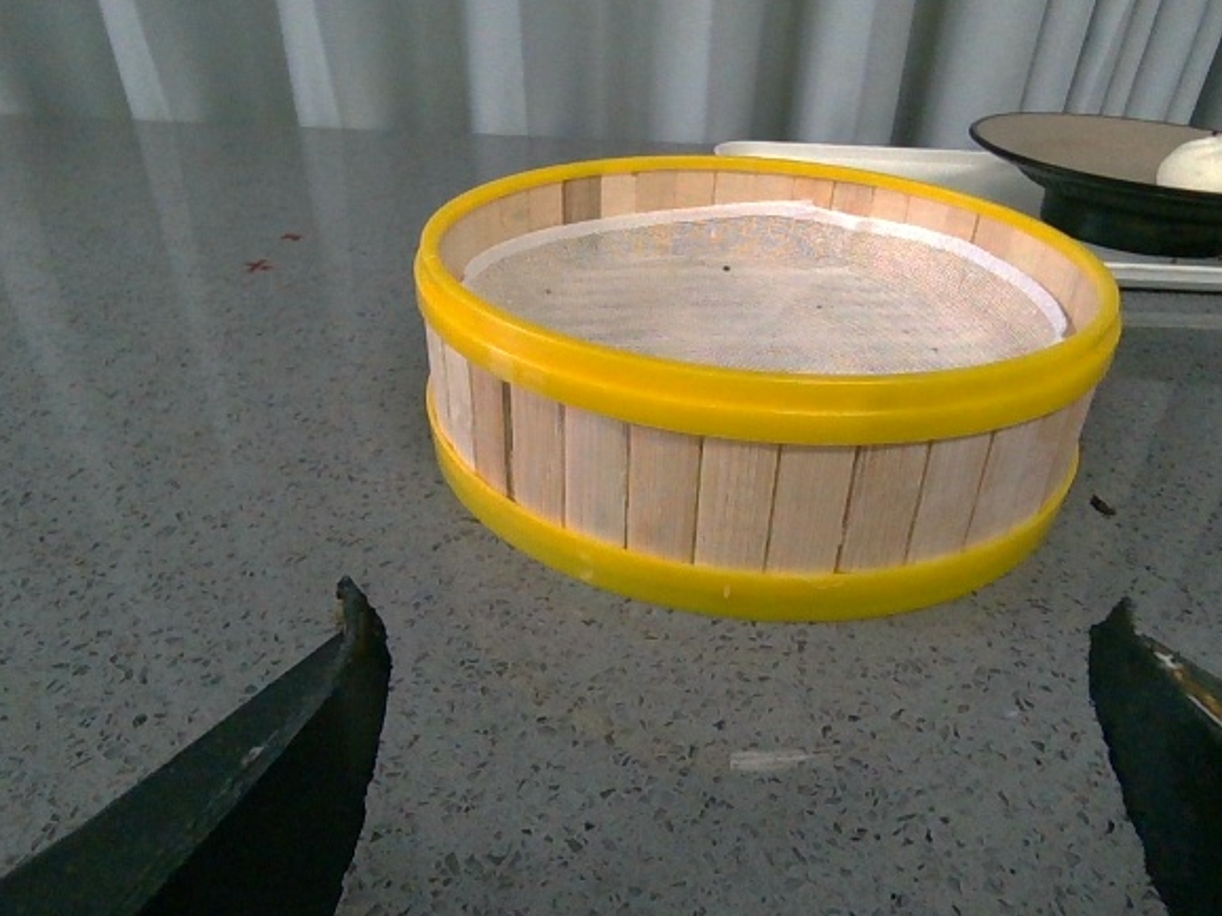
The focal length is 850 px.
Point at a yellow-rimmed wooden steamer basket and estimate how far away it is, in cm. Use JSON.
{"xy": [714, 490], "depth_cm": 19.5}
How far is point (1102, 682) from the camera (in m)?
0.097
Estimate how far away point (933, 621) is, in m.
0.216
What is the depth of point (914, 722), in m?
0.187
